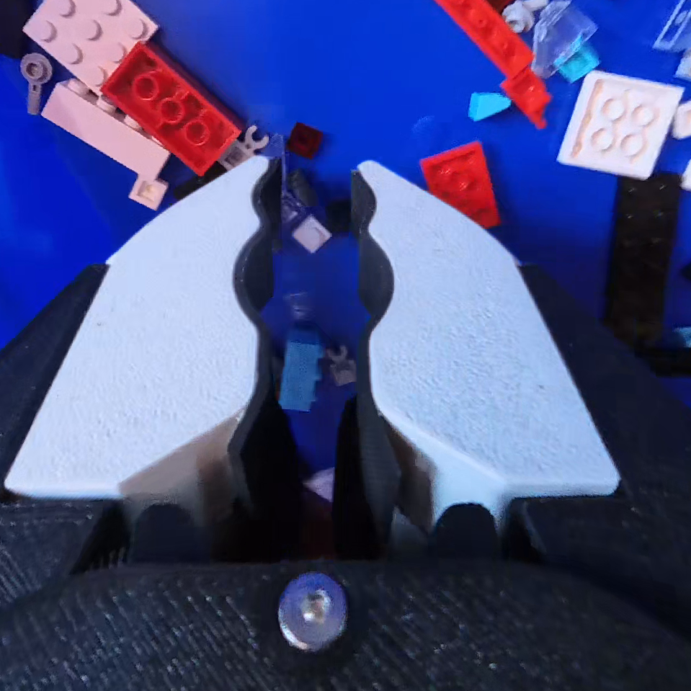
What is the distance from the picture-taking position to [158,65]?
131 millimetres

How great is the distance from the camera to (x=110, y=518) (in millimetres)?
66

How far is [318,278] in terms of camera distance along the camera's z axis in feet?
0.560

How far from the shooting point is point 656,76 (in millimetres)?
140

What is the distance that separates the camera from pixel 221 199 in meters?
0.106

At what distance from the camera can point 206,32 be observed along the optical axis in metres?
0.132

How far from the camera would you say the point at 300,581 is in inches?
2.27

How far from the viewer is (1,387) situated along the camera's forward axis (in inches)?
2.96
